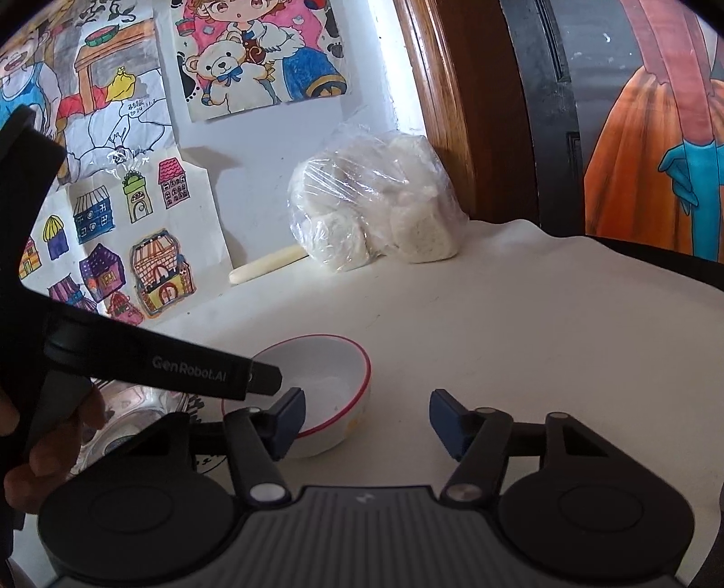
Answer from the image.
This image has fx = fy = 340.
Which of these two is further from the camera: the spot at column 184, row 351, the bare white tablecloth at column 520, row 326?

The bare white tablecloth at column 520, row 326, it's more distant.

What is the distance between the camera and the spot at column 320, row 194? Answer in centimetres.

Around 36.6 cm.

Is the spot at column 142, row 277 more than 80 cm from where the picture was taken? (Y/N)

N

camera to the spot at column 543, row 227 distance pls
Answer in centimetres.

Looks like 63.3 cm.

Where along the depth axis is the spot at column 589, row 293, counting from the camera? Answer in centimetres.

The spot at column 589, row 293 sits about 24.8 cm away.

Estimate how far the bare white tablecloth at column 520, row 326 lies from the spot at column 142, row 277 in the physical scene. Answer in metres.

About 0.435 m.

